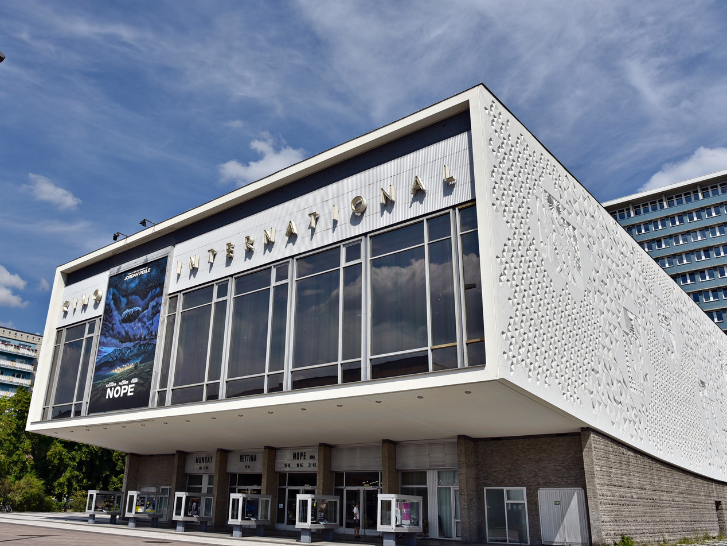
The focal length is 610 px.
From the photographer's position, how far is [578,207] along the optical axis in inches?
1002

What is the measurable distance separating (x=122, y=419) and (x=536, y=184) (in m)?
20.2

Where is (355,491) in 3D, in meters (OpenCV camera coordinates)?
(-0.37, 9.29, 26.26)

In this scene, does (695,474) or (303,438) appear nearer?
(303,438)

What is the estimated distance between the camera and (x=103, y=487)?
5305 centimetres

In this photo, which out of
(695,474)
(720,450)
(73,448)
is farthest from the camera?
(73,448)

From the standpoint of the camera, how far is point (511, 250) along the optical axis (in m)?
18.9

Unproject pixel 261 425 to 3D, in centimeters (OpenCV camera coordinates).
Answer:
(-414, 615, 2466)

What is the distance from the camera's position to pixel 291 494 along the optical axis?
93.3 feet

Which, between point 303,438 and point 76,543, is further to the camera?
point 303,438

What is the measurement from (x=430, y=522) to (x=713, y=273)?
214 ft

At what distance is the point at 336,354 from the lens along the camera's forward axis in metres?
20.6

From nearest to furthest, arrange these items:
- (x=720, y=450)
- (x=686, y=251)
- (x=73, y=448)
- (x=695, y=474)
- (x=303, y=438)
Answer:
1. (x=303, y=438)
2. (x=695, y=474)
3. (x=720, y=450)
4. (x=73, y=448)
5. (x=686, y=251)

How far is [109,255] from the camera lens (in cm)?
3161

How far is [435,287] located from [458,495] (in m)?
8.85

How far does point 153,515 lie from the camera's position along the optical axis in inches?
1184

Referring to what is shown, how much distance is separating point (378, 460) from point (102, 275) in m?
17.3

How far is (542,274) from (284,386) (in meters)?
9.68

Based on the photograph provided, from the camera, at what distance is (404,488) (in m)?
24.7

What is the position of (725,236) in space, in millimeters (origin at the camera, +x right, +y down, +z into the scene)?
(43216, -4349, 74384)

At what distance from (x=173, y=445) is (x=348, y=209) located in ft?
58.7

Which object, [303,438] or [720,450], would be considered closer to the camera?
[303,438]

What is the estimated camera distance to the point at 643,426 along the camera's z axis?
26.5m
